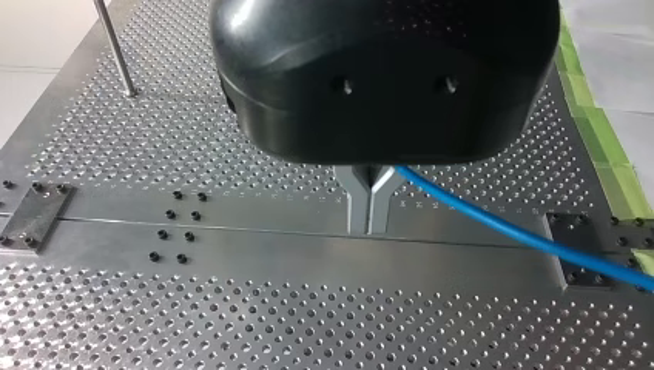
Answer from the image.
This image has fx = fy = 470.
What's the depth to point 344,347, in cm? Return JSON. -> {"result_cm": 45.5}
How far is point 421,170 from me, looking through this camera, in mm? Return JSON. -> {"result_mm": 615}
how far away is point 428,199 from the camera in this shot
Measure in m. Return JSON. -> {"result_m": 0.583}
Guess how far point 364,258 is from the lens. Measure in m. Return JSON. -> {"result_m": 0.524}
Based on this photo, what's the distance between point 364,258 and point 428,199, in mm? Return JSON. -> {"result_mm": 121}
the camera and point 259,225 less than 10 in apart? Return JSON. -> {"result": false}
